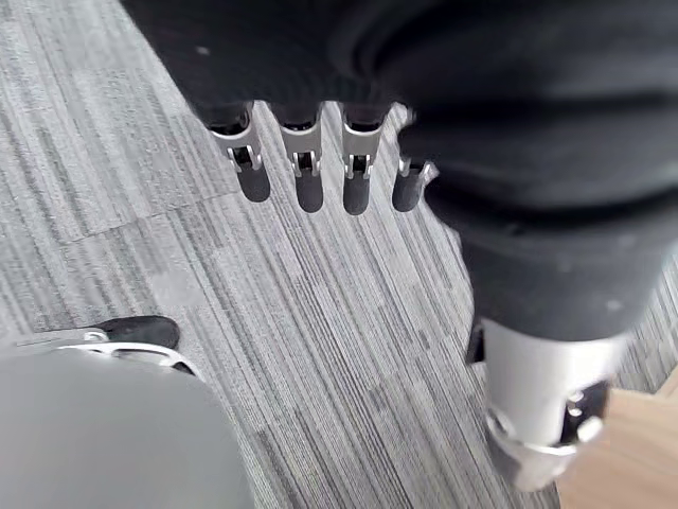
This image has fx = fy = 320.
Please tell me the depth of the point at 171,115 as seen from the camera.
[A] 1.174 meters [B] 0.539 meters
[B]
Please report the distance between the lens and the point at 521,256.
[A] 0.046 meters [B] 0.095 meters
[A]
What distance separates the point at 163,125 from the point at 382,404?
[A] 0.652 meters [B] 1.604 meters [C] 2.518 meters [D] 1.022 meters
[A]
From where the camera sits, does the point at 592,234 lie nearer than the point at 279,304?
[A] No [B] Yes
[B]
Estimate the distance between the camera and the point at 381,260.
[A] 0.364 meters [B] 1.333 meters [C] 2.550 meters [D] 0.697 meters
[D]
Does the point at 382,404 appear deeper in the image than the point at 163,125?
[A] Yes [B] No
[A]
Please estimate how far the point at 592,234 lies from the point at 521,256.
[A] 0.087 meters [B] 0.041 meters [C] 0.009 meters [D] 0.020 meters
[C]
